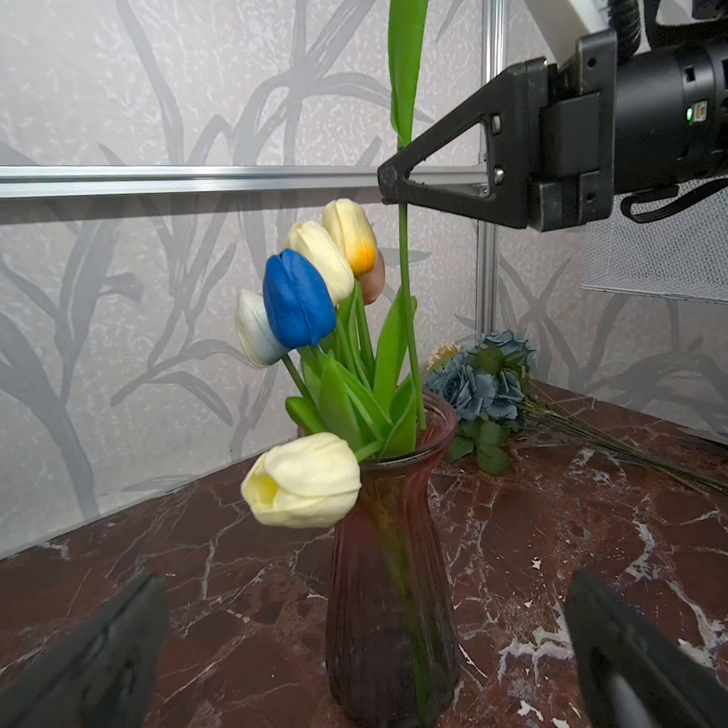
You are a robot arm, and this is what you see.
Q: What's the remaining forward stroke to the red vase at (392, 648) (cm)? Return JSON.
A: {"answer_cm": 9.6}
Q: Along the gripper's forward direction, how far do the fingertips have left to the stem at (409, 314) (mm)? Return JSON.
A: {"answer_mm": 173}
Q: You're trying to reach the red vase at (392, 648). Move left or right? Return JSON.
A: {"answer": "right"}
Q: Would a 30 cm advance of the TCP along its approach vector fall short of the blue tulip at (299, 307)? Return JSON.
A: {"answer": false}
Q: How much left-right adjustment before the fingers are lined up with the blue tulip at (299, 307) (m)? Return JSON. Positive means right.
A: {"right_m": -0.029}
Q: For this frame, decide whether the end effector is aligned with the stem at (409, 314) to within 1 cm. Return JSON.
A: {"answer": false}
